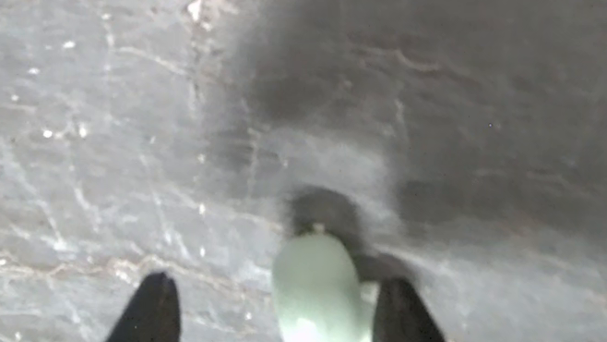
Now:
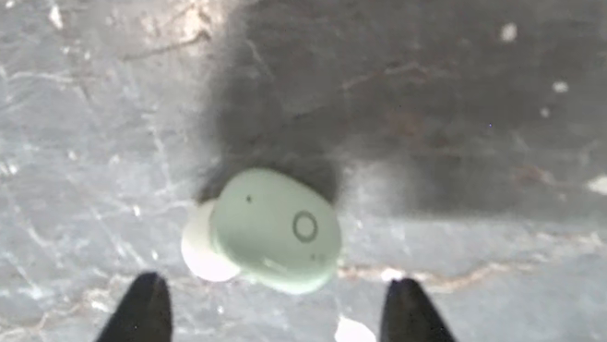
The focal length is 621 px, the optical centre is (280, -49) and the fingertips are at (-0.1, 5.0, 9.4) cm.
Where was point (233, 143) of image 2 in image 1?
[334, 184]
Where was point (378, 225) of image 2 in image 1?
[446, 297]
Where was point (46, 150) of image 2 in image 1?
[127, 126]
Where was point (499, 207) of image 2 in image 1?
[574, 319]
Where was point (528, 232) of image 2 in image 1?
out of view
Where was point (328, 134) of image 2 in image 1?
[438, 207]
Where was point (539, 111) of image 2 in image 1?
out of view
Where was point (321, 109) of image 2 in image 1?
[442, 184]
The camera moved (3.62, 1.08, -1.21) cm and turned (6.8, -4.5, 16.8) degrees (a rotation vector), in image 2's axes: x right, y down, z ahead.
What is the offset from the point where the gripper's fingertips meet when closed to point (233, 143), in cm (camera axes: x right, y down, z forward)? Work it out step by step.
Match in image 1: (334, 184)
Lens distortion: small
Corrected for the turn = (334, 184) rotated by (-6.8, 4.5, -16.8) degrees = (468, 240)
Parallax in x = 468 - 233 = 235 px
Pixels from centre = 468 - 280 = 188 px
Depth = (focal length * move right - pixels from centre * move ahead) / parallax = (621 * 3.62 - 188 * (-1.21)) / 235 = (2248.02 - (-227.48)) / 235 = 2475.5 / 235 = 10.5 cm
Right of the camera ≈ -0.8 cm
Down from the camera ≈ 3.1 cm
From the fingertips = (right, down, depth) - fingertips = (-0.8, 3.1, 10.5) - (-0.1, 5.0, 9.4) = (-0.7, -1.9, 1.1) cm
Between the fingers? no
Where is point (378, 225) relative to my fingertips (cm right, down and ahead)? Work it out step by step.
Match in image 1: (446, 297)
Lens distortion: small
Corrected for the turn = (446, 297) rotated by (-6.8, 4.5, -16.8) degrees = (629, 334)
Parallax in x = 629 - 378 = 251 px
Pixels from centre = 629 - 280 = 349 px
Depth = (focal length * move right - pixels from centre * move ahead) / parallax = (621 * 3.62 - 349 * (-1.21)) / 251 = (2248.02 - (-422.29)) / 251 = 2670.31 / 251 = 10.6 cm
Right of the camera ≈ 1.7 cm
Down from the camera ≈ 4.4 cm
From the fingertips = (right, down, depth) - fingertips = (1.7, 4.4, 10.6) - (-0.1, 5.0, 9.4) = (1.8, -0.6, 1.2) cm
Between the fingers? maybe
